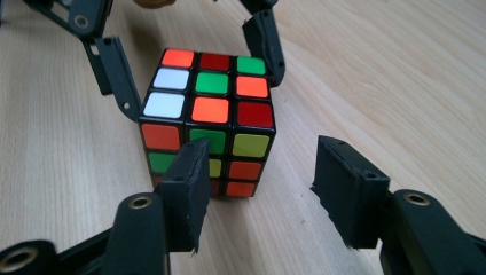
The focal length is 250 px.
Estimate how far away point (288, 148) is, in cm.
17.2
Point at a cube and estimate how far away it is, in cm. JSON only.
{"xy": [208, 100], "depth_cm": 9.2}
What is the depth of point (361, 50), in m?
0.252
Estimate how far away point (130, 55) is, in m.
0.207
